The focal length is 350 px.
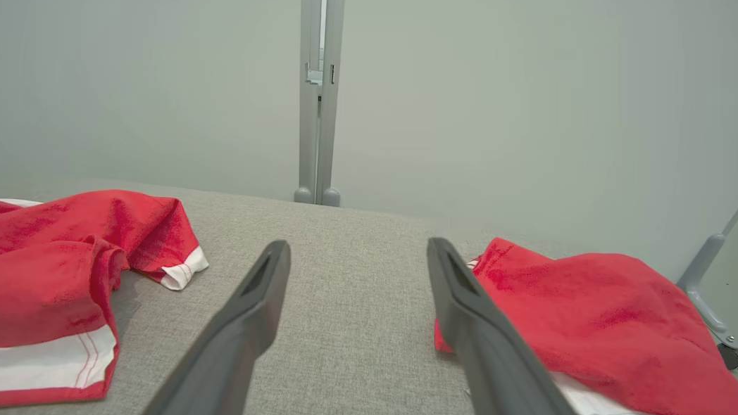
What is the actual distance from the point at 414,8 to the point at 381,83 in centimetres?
13.8

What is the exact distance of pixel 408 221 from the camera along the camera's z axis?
44.5 centimetres

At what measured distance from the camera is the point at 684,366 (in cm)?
23.2

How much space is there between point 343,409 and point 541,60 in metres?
0.693

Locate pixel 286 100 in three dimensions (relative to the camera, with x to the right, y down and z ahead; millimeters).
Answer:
(-166, -214, 696)

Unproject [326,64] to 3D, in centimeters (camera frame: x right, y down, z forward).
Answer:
(-8.2, -27.3, 67.2)

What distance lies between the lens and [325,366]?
0.741 ft

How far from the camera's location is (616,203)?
796 millimetres

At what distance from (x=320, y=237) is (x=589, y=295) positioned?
0.801 feet

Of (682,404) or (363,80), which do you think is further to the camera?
(363,80)

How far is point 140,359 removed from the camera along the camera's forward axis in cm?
20.9

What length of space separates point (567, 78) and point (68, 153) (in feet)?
3.511

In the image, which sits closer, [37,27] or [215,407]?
[215,407]

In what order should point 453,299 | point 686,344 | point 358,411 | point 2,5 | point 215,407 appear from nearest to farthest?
point 215,407 < point 453,299 < point 358,411 < point 686,344 < point 2,5

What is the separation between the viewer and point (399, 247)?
37.1cm

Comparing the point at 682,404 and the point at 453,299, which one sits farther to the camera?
the point at 682,404

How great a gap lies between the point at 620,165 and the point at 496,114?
0.292m

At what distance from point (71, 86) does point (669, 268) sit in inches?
56.39

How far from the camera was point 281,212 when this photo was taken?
42.0cm

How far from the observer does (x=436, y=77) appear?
684mm

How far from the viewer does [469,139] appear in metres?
0.736

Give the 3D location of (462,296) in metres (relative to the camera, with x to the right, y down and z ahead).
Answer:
(0.022, 0.021, 0.082)

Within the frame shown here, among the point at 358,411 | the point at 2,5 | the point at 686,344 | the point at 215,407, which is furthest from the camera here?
the point at 2,5
